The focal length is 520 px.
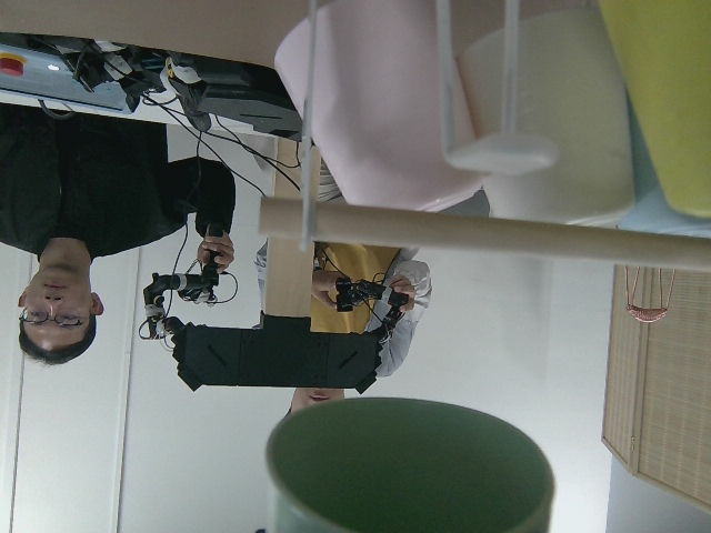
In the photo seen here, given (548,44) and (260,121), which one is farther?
(260,121)

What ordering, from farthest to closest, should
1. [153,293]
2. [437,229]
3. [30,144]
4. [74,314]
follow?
[74,314], [30,144], [153,293], [437,229]

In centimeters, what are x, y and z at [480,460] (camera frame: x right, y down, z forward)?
(4.2, 6.5, 17.5)

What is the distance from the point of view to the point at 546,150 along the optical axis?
182 mm

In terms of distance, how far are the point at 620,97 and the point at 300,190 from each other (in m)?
0.962

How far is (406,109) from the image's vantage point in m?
0.204

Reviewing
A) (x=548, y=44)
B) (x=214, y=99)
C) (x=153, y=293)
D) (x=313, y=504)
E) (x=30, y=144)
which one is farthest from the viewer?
(x=30, y=144)

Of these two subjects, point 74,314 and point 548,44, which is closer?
point 548,44

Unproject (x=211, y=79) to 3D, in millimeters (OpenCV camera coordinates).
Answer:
(-144, -189, 514)

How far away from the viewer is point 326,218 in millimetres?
181

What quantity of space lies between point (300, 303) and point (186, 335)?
0.251m

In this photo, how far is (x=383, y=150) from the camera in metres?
0.208

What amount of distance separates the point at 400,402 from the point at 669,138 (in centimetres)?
11.9

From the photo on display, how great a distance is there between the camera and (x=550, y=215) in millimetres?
221

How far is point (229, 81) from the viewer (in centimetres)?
51.0

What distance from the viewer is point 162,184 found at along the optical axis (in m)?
1.569

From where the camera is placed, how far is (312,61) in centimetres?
19.8

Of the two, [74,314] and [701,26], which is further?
[74,314]

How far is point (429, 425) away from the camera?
0.596 feet

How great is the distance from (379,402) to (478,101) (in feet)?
0.438

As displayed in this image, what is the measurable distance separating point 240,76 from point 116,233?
3.904ft

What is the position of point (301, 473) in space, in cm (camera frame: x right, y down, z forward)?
(-1.8, 6.6, 16.6)

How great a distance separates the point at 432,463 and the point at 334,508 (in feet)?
0.119
